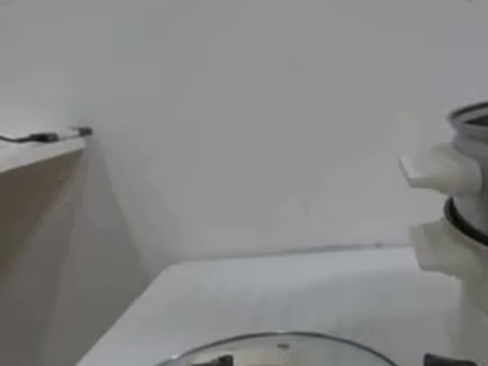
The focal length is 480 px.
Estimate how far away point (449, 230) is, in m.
0.353
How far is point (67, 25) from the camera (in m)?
0.642
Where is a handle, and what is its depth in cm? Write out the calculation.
Location: (437, 169)
Opposite edges: (401, 169), (480, 169)
Span in the image = 480 - 401 = 79 px
Actual span ≈ 5.3 cm
Distance = focal length × actual span / span in the image = 480 × 5.3 / 79 = 32.2 cm
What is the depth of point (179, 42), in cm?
63.9
